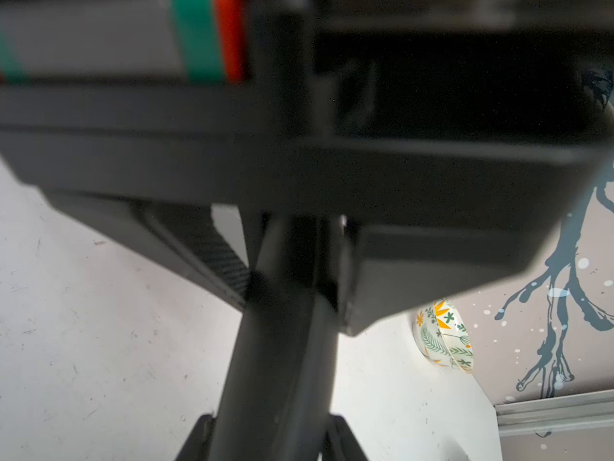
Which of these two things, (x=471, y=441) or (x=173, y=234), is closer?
(x=173, y=234)

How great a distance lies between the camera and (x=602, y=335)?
2.125 ft

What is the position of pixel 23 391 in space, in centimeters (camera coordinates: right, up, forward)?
(-14.5, -7.7, 15.1)

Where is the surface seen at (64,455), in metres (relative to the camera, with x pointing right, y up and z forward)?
(-0.126, -0.108, 0.153)

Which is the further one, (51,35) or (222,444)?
(222,444)

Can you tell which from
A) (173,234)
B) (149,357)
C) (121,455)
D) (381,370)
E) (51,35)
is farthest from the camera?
(381,370)

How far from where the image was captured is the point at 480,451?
1.878 feet

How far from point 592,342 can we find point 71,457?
0.82 metres

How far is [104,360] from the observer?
7.31 inches

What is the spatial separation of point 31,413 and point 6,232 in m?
0.10

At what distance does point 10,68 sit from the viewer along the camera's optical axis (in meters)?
0.04

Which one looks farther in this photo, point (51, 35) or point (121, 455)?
point (121, 455)

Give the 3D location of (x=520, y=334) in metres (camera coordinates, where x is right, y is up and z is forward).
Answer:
(0.415, -0.192, 0.689)

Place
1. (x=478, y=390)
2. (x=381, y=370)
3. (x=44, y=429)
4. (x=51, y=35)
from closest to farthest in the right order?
(x=51, y=35)
(x=44, y=429)
(x=381, y=370)
(x=478, y=390)

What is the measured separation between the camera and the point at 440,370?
0.58 m

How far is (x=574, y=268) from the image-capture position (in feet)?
2.00

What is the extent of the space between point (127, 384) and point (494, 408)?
0.77 meters

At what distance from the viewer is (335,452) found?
3.04 inches

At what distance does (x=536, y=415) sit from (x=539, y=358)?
0.11 m

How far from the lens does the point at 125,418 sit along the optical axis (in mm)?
182

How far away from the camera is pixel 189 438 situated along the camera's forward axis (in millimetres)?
78

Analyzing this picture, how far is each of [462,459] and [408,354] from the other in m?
0.16

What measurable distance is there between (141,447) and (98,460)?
0.02m
